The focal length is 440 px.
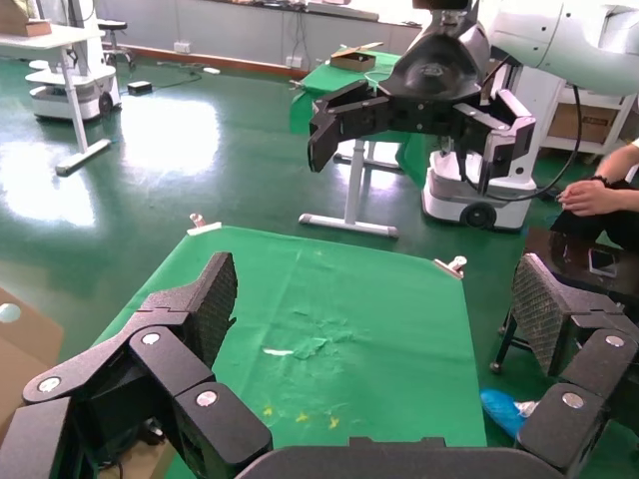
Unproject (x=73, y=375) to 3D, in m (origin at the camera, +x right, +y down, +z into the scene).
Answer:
(-0.054, 0.030, 0.099)

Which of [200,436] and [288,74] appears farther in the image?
[288,74]

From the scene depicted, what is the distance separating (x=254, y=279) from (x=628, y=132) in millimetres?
3376

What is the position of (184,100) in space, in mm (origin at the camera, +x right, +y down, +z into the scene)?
(-1203, -1247, 3982)

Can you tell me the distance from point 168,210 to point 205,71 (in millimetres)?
2931

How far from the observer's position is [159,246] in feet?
6.81

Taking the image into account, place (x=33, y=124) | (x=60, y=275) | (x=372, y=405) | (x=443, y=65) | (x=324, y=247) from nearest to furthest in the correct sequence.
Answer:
(x=443, y=65) → (x=372, y=405) → (x=324, y=247) → (x=60, y=275) → (x=33, y=124)

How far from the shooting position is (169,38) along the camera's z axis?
4612 millimetres

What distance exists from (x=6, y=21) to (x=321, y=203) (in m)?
1.98

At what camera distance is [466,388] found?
2.101 feet

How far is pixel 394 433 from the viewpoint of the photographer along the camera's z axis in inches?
22.63

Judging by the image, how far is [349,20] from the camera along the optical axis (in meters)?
4.14

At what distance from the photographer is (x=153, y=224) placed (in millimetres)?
2240

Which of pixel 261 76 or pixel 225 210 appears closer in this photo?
pixel 225 210

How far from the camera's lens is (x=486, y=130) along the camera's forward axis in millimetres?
299

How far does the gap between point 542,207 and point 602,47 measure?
2378mm

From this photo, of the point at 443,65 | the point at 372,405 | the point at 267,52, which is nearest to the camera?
the point at 443,65

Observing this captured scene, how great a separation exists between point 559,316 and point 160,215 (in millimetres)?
2378

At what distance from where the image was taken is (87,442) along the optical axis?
0.10 m

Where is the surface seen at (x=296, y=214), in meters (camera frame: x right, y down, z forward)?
(-0.123, -0.138, 2.381)

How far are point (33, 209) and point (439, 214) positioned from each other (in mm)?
2158

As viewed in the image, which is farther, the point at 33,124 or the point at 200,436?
the point at 33,124

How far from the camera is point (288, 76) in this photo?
14.893 feet
